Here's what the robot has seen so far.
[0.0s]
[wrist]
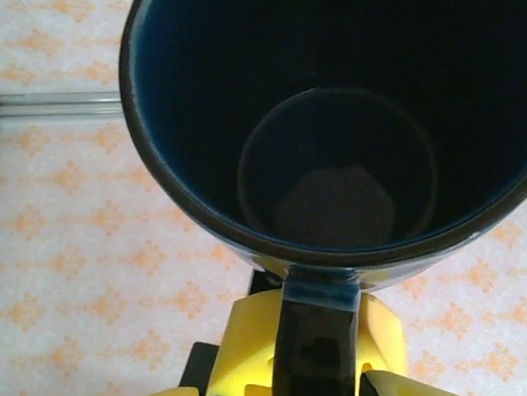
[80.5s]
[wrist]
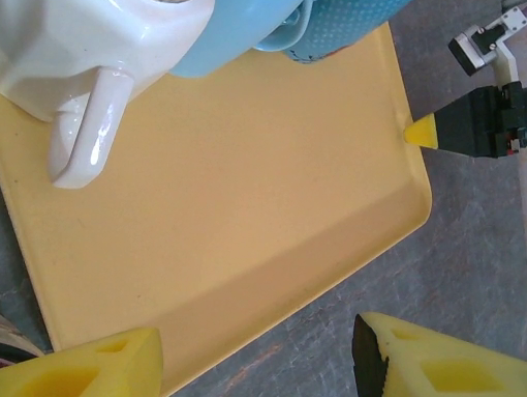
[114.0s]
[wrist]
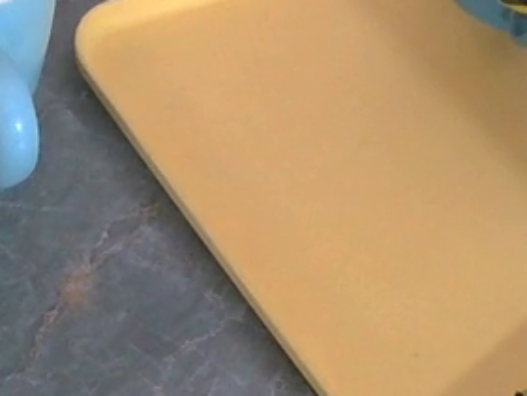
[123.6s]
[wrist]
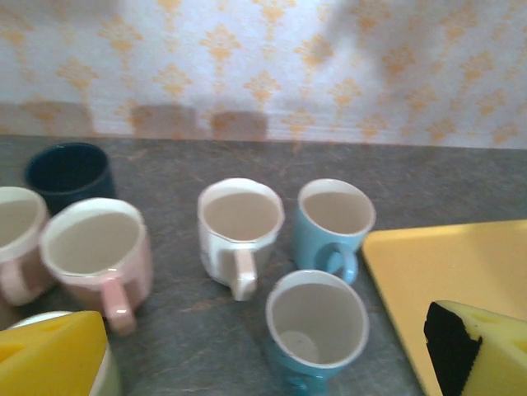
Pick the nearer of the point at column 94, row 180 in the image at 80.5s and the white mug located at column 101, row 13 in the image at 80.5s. The white mug located at column 101, row 13 in the image at 80.5s
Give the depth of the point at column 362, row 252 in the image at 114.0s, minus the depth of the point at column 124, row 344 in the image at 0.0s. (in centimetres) -35.2 cm
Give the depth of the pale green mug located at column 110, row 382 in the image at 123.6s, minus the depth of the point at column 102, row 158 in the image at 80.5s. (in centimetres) 5.9 cm
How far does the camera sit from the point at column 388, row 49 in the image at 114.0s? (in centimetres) Approx. 41.4 cm
